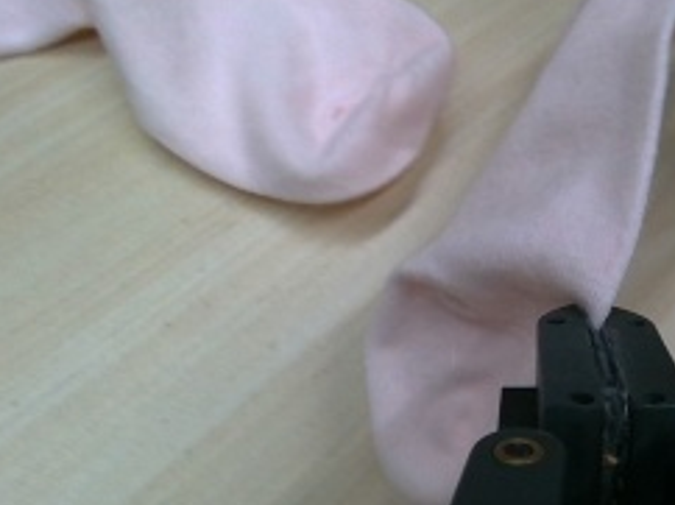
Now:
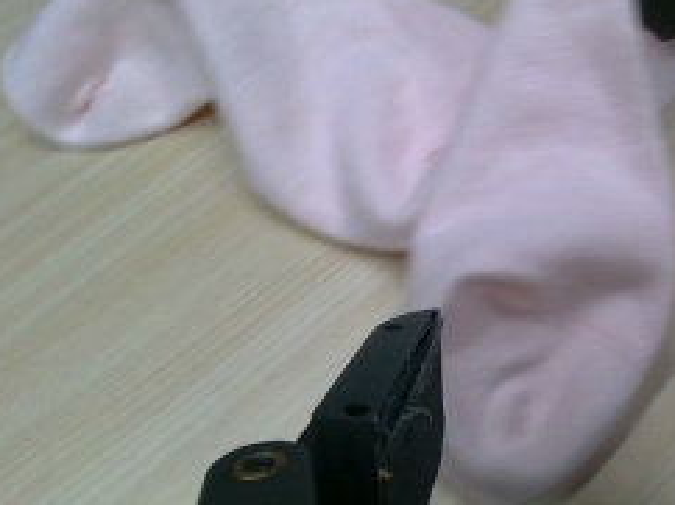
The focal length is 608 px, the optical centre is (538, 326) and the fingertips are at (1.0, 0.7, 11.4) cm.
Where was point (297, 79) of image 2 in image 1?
[194, 18]
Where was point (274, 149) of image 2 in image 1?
[171, 89]
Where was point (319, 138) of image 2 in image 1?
[220, 83]
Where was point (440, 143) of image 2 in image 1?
[346, 101]
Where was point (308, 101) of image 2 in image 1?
[206, 44]
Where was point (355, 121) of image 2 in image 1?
[259, 70]
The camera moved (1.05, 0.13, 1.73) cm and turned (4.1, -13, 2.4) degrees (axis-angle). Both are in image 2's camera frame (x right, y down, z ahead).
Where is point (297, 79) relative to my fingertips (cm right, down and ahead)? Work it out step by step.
In image 1: (194, 18)
Lens distortion: small
Corrected for the turn = (194, 18) rotated by (-4.1, 13, -2.4) degrees = (355, 106)
Disparity in x = 355 - 297 = 58 px
Pixels from centre = 355 - 538 = -183 px
Depth = (focal length · move right - pixels from centre · move ahead) / disparity = (608 · 1.05 - (-183) · 1.73) / 58 = (638.4 - (-316.59)) / 58 = 954.99 / 58 = 16.5 cm
Right of the camera = (x - centre x) · depth / focal length = (297 - 538) · 16.5 / 608 = -6.5 cm
Down from the camera = (y - centre y) · depth / focal length = (79 - 326) · 16.5 / 608 = -6.7 cm
From the fingertips = (right, down, depth) - fingertips = (-6.5, -6.7, 16.5) - (1.0, 0.7, 11.4) = (-7.5, -7.4, 5.1) cm
Between the fingers? no
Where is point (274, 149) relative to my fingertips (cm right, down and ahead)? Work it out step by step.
In image 1: (171, 89)
Lens distortion: small
Corrected for the turn = (171, 89) rotated by (-4.1, 13, -2.4) degrees = (338, 169)
Disparity in x = 338 - 274 = 64 px
Pixels from centre = 338 - 538 = -200 px
Depth = (focal length · move right - pixels from centre · move ahead) / disparity = (608 · 1.05 - (-200) · 1.73) / 64 = (638.4 - (-346)) / 64 = 984.4 / 64 = 15.4 cm
Right of the camera = (x - centre x) · depth / focal length = (274 - 538) · 15.4 / 608 = -6.7 cm
Down from the camera = (y - centre y) · depth / focal length = (149 - 326) · 15.4 / 608 = -4.5 cm
From the fingertips = (right, down, depth) - fingertips = (-6.7, -4.5, 15.4) - (1.0, 0.7, 11.4) = (-7.7, -5.2, 4.0) cm
Between the fingers? no
